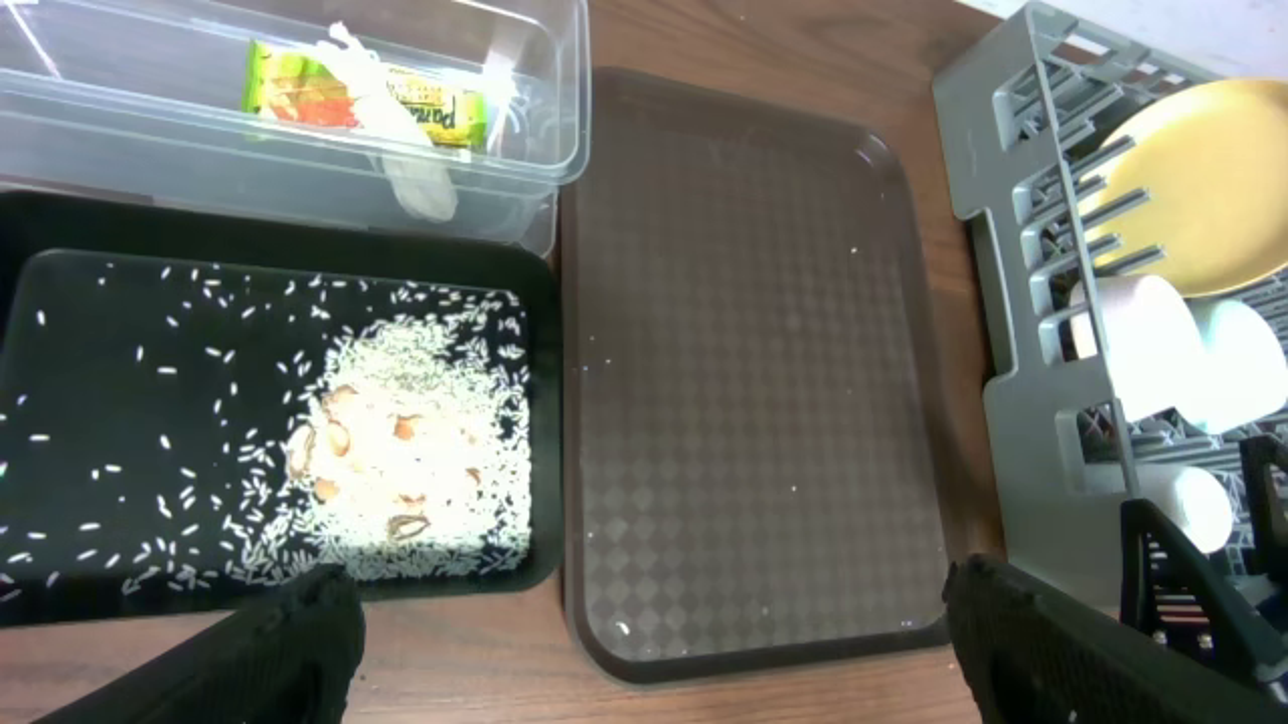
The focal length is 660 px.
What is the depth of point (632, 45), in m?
0.498
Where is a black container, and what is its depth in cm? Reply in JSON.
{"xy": [51, 224], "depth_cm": 30.7}
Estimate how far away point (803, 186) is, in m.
0.518
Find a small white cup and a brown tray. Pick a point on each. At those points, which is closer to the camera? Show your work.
Small white cup: pixel (1240, 385), depth ~ 51.6 cm
Brown tray: pixel (757, 539), depth ~ 41.6 cm
Compare the depths: 41.6 < 51.6
Answer: brown tray
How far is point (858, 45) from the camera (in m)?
0.600
